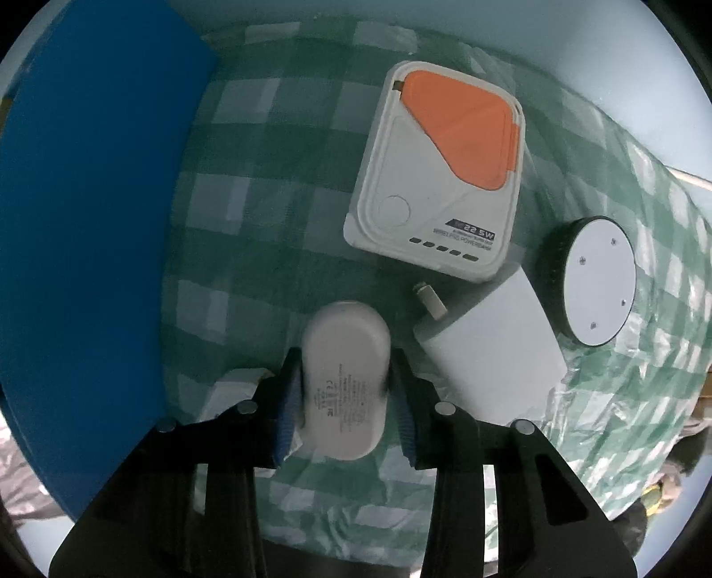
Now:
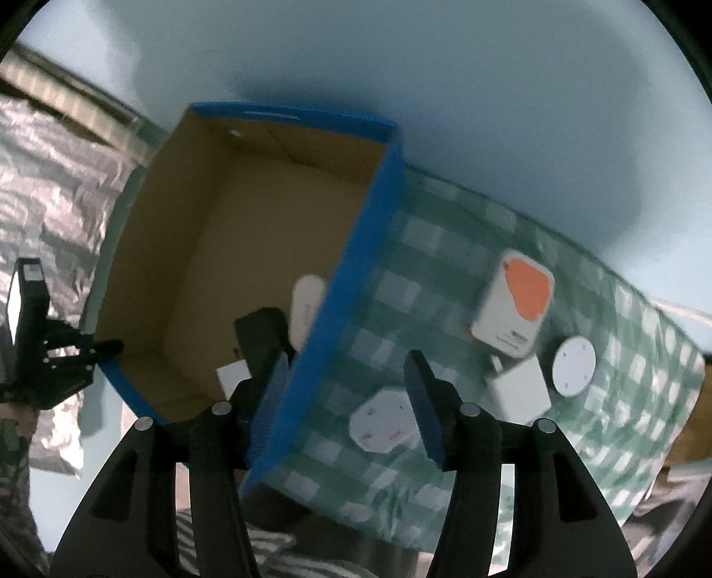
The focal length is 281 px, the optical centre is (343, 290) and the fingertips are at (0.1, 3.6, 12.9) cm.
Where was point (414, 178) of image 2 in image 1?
[232, 37]
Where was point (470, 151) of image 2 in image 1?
out of view
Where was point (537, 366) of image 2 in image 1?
[528, 293]
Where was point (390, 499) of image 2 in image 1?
[320, 522]
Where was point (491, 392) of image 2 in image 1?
[436, 360]
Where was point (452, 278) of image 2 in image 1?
[306, 148]
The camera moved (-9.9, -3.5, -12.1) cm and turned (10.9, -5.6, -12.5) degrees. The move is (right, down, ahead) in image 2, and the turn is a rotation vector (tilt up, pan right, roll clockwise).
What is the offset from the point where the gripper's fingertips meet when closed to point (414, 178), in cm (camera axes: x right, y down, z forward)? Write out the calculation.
Same point in image 1: (232, 37)
Lens distortion: too large to triangulate
Depth by eye ≈ 27.1 cm
Right of the camera ≈ 7.5 cm
Down from the camera ≈ -11.7 cm
Offset = (right, down, depth) − fingertips = (7.5, -11.7, 27.1) − (0.1, 3.6, 12.9) = (7.4, -15.3, 14.2) cm
Would closing now pinch that exact spot? no
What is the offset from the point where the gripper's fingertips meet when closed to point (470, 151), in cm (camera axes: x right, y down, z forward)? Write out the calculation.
Same point in image 1: out of view, so can't triangulate
Depth by eye ≈ 19.7 cm
Right of the camera ≈ 10.7 cm
Down from the camera ≈ -11.7 cm
Offset = (right, down, depth) − fingertips = (10.7, -11.7, 19.7) − (0.1, 3.6, 12.9) = (10.6, -15.3, 6.8) cm
Would closing now pinch that exact spot? no
